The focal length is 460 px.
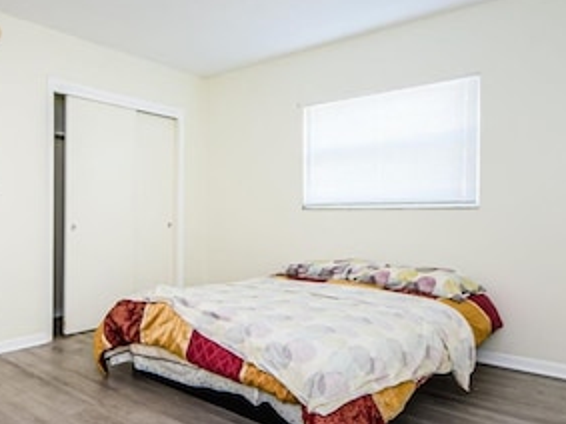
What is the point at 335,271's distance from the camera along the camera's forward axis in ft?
12.5

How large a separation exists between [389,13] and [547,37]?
990 millimetres

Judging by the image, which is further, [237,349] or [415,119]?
[415,119]

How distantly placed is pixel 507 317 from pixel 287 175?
2.06m

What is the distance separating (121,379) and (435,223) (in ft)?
8.50

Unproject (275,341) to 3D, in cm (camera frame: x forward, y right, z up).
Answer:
(212, -7, -59)

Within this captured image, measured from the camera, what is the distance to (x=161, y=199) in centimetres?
470

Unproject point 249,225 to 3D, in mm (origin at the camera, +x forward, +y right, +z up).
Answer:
(4822, -421, -144)

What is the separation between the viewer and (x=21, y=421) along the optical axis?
6.61 feet

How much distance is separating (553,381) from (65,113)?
404cm

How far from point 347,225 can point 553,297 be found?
145 centimetres

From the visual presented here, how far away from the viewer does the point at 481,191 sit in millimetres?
3790

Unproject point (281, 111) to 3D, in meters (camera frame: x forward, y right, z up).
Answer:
(4.67, -0.11, 0.96)

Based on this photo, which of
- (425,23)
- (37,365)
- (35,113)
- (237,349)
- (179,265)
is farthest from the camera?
(179,265)

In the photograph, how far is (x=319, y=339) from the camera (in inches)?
83.0

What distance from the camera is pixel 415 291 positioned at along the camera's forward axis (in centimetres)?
341

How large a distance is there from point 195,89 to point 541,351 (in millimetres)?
3790

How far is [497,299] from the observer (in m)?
3.71

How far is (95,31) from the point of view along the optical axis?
3.62 meters

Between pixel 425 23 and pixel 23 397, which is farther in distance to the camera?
pixel 425 23

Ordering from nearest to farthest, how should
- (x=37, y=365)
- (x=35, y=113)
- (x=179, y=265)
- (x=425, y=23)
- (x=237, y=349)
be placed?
(x=237, y=349) < (x=37, y=365) < (x=35, y=113) < (x=425, y=23) < (x=179, y=265)

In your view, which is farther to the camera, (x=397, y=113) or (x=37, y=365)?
(x=397, y=113)

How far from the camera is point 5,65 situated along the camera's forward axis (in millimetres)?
3138
